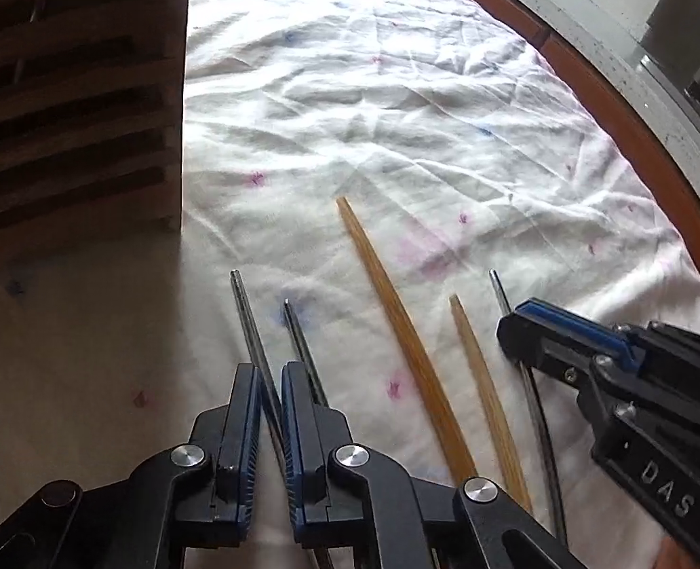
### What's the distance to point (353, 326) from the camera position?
roughly 5.8 in

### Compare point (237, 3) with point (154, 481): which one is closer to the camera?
point (154, 481)

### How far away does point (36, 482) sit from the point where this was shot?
roughly 3.4 in

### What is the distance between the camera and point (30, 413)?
roughly 3.7 in

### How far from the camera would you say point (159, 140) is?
roughly 4.1 in

